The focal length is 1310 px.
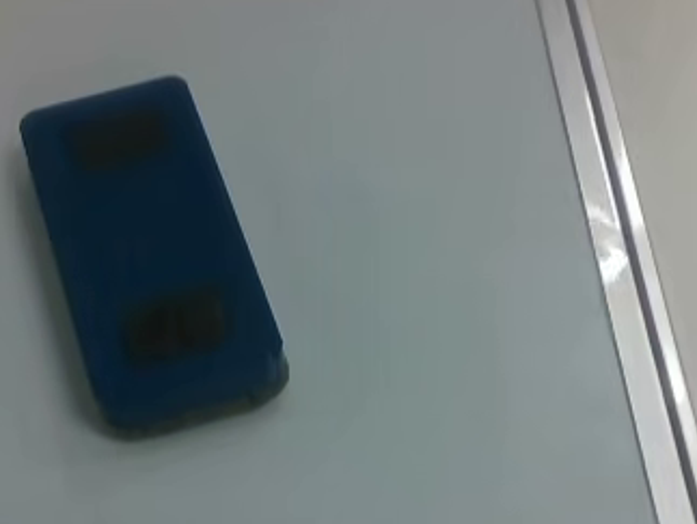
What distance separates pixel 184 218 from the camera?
0.388 m

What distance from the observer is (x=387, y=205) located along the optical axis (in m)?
0.425

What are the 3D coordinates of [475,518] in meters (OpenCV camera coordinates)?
(0.036, 0.072, 0.368)

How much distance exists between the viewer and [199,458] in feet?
1.224

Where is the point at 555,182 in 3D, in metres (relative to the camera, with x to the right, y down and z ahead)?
(0.067, -0.026, 0.433)

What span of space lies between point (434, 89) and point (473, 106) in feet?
0.048

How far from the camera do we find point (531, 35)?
46.4cm

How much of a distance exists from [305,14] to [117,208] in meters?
0.115

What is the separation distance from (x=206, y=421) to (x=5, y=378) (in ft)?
0.200

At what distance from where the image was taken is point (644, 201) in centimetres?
43.6

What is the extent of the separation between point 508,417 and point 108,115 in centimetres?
15.3

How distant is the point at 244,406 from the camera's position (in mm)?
379

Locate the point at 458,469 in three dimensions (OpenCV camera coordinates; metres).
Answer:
(0.032, 0.060, 0.376)

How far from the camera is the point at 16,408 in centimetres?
37.8

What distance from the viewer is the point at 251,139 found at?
0.436 meters

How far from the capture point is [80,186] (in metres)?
0.394

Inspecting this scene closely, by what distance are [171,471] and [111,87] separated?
140 millimetres

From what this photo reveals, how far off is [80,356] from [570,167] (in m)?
0.173
